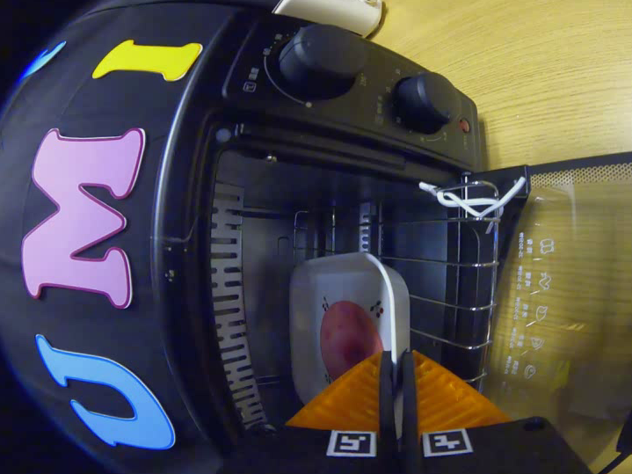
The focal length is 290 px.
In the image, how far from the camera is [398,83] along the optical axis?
12.3cm

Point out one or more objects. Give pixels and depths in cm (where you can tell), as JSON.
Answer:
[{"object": "wire rack", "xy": [445, 262]}, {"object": "pale wooden counter", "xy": [603, 42]}, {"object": "white dish", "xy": [348, 288], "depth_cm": 19.2}, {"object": "black toaster oven", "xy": [357, 99], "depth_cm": 11.3}]

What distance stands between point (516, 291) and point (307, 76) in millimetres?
182

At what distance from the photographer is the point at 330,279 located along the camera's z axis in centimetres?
21.2

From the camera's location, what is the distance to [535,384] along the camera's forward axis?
12.7 centimetres

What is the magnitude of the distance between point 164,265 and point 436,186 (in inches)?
5.30

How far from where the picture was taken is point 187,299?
9.0cm

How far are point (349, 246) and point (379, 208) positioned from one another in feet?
0.17

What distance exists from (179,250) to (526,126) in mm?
213

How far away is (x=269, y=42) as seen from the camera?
0.306 ft

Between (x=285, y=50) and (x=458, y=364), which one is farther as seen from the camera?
(x=458, y=364)

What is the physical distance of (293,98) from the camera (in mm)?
100

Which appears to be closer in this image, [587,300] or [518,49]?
[587,300]

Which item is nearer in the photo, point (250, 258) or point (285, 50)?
point (285, 50)

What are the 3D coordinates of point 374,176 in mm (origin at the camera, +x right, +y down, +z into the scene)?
(27, -33, 133)

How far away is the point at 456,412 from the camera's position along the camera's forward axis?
74 millimetres

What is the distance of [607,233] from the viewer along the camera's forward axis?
0.10m

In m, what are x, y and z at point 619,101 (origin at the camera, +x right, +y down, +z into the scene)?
(0.171, -0.101, 0.079)
